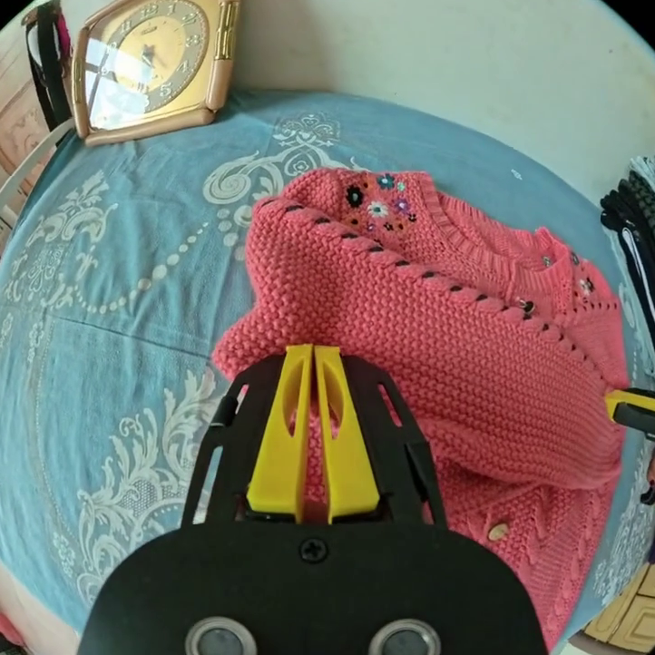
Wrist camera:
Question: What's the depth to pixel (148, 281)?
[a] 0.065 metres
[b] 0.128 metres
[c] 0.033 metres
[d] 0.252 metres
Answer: [d] 0.252 metres

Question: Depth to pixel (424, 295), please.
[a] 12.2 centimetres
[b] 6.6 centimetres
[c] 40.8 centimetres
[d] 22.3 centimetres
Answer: [d] 22.3 centimetres

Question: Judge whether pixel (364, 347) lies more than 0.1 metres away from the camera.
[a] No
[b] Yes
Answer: [b] Yes

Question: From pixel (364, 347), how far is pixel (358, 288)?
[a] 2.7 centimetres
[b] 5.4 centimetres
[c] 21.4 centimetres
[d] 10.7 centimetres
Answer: [b] 5.4 centimetres

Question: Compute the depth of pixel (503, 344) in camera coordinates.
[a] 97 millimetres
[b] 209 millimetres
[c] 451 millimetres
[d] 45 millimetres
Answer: [b] 209 millimetres

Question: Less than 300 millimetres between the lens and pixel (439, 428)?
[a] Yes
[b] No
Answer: [a] Yes

